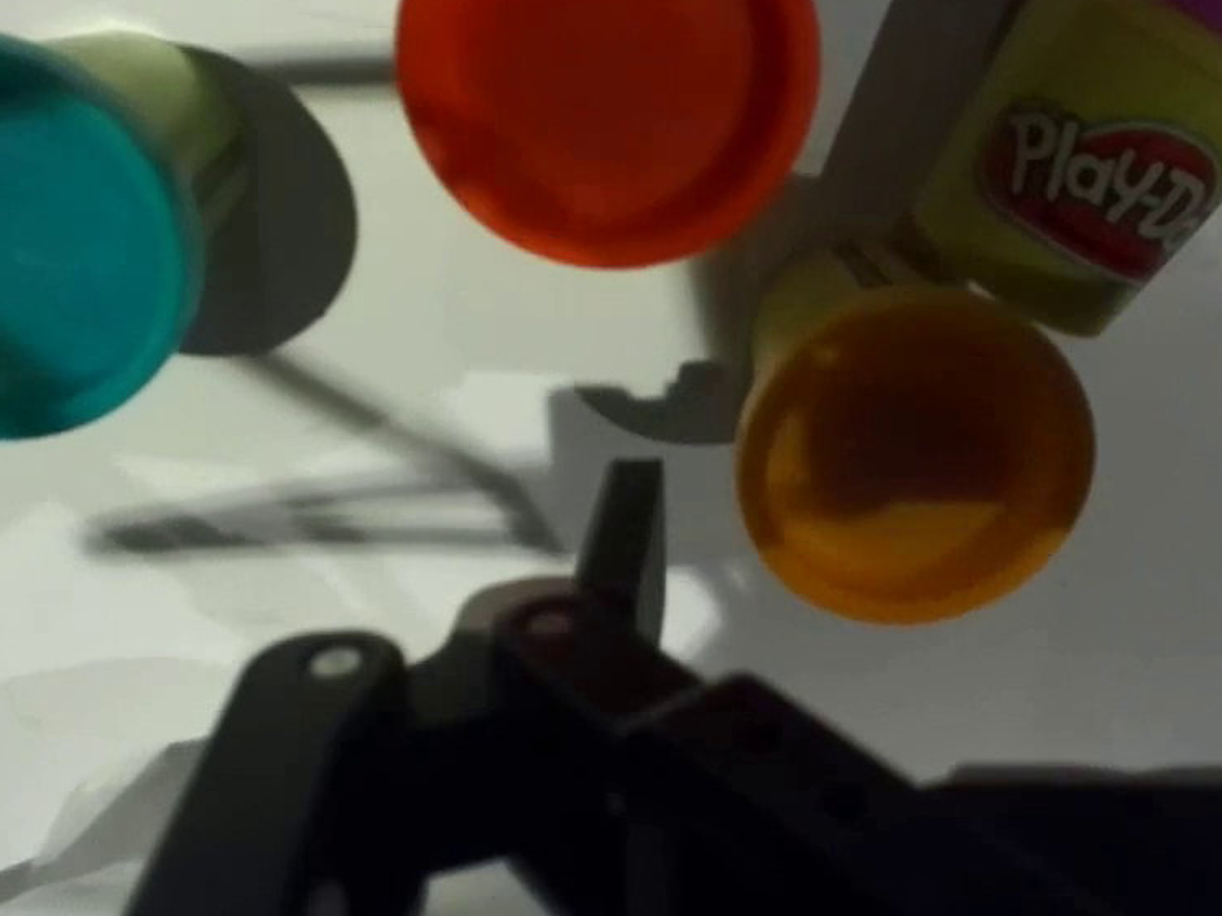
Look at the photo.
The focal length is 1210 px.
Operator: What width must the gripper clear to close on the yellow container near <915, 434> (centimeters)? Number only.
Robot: 5.2
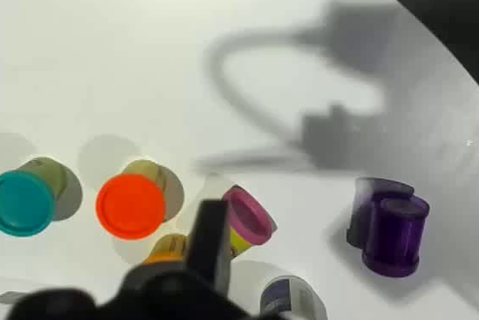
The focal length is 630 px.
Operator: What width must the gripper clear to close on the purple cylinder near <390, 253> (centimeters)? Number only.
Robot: 4.0
